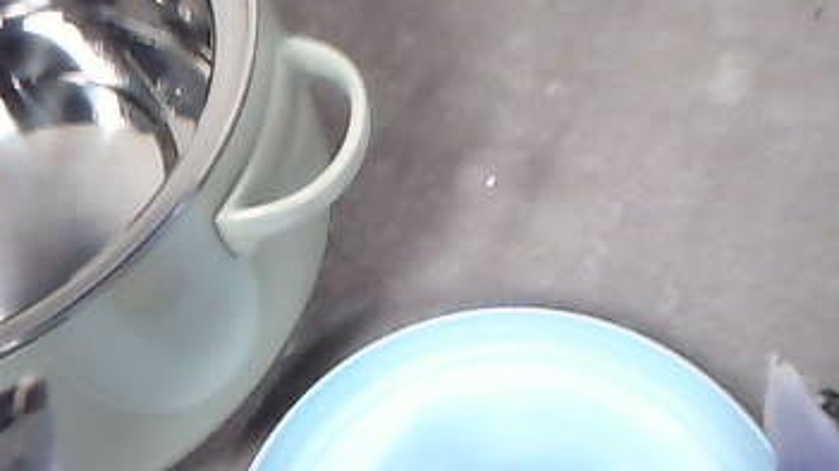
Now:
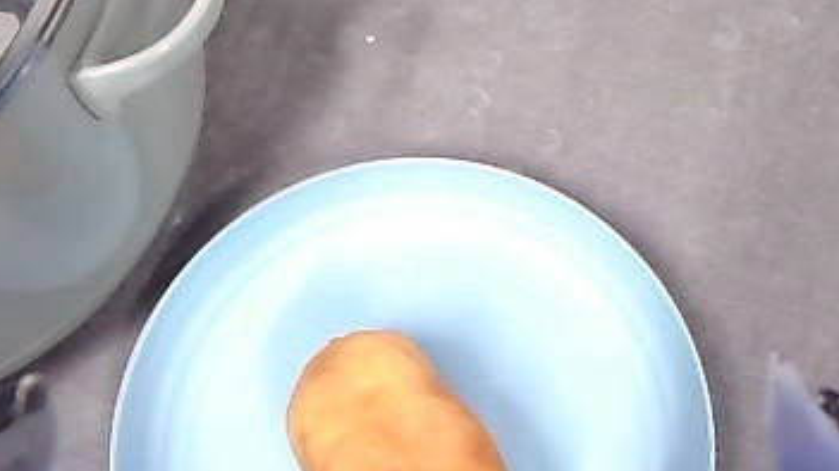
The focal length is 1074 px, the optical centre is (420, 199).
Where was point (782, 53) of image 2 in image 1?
out of view
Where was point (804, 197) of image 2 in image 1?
out of view
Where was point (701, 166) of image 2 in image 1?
[823, 337]
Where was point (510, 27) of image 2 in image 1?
[630, 179]
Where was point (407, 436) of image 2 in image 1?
out of view
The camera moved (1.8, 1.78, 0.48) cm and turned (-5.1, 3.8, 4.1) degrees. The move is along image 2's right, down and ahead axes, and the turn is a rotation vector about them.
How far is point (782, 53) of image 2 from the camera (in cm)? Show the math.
Same point in image 1: out of view, so can't triangulate
Depth ~ 43.1 cm
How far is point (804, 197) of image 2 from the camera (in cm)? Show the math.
Same point in image 1: out of view, so can't triangulate
Depth ~ 40.4 cm
